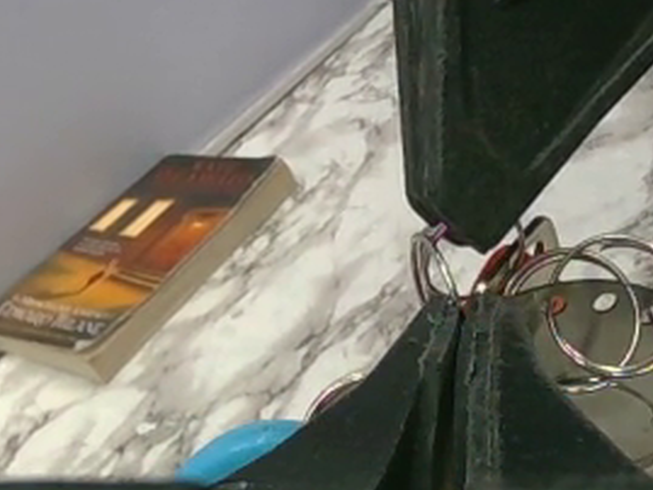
Which is closer to the camera if you compare the spot at (292, 403) and the spot at (27, 158)?
The spot at (292, 403).
If you measured from the camera, would the spot at (10, 229) or the spot at (379, 394) be closer?
The spot at (379, 394).
In this picture, how far from the camera is the spot at (190, 90)? Measure in cm.
Around 80.1 centimeters.
What's the camera depth reading for the spot at (209, 30)? Measure in cm.
Around 80.6 centimeters.
how far away is the spot at (338, 141) from the camera in this shot
Measure in cm.
Around 74.8 centimeters.
Could you work out the distance between the spot at (209, 30) and the spot at (338, 141)? Measure in cm.
Around 15.3 centimeters.
How far from the spot at (190, 90) is the spot at (10, 229)? Measure in cm.
Around 18.2 centimeters.
